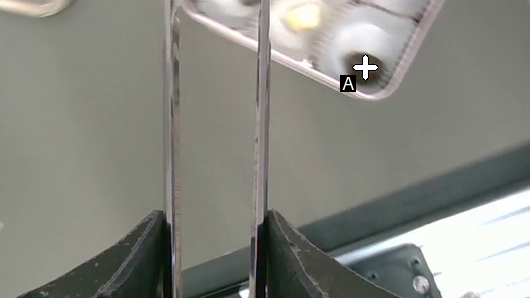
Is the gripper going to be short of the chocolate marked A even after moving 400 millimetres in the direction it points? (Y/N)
N

